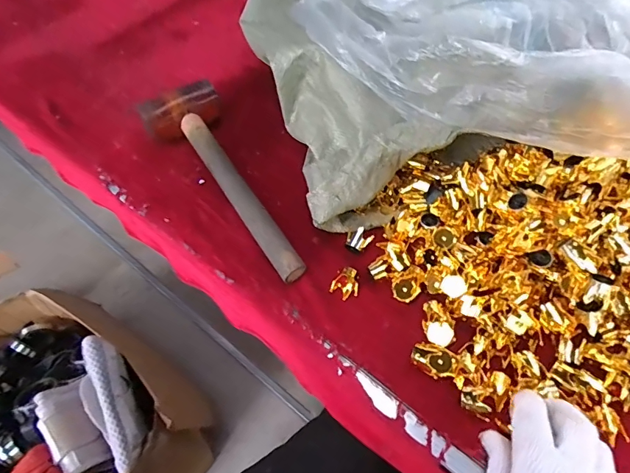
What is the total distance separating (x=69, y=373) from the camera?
81.7cm

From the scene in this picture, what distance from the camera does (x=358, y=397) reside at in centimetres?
38.2

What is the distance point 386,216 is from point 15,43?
49.0 cm

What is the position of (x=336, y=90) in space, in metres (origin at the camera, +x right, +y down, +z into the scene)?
(0.024, -0.163, 0.466)

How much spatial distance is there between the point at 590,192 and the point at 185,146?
470 mm

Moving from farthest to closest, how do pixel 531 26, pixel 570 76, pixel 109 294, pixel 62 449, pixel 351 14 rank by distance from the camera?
1. pixel 109 294
2. pixel 62 449
3. pixel 351 14
4. pixel 531 26
5. pixel 570 76

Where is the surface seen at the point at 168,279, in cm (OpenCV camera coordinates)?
(-45.7, 13.4, 129.9)

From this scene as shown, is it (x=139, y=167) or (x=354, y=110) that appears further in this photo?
(x=139, y=167)

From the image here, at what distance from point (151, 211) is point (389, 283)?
298 millimetres

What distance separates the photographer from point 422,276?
430 millimetres

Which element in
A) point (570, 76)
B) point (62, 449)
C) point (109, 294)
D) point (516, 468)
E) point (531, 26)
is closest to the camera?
point (516, 468)

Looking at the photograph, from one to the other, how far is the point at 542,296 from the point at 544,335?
3.9 cm

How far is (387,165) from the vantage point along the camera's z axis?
0.439 meters

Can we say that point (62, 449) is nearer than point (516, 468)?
No

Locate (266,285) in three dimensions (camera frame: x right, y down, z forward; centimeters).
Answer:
(-5.1, 5.1, 43.4)

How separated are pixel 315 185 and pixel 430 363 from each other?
8.53 inches

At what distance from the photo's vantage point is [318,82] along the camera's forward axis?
0.481 m

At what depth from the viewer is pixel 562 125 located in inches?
16.25

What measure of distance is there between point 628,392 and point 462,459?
0.157 m

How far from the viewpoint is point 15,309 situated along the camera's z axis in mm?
865

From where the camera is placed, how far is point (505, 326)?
0.395m

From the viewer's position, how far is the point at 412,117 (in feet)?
1.461

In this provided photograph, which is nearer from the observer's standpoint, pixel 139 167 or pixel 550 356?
pixel 550 356
